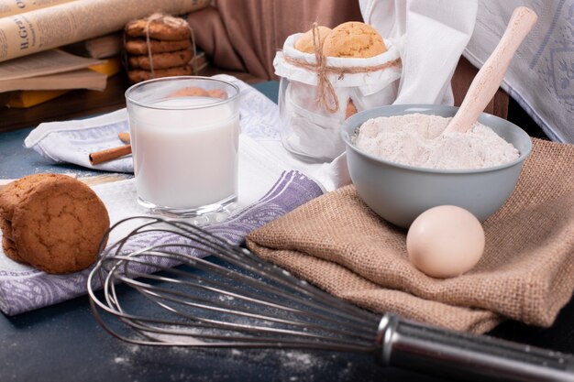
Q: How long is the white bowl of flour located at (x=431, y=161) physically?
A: roughly 11.9 cm
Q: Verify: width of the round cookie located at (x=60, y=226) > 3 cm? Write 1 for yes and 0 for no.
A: 1
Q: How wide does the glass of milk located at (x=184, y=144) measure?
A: roughly 7.6 cm
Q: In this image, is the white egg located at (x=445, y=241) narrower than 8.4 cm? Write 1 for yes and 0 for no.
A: 1
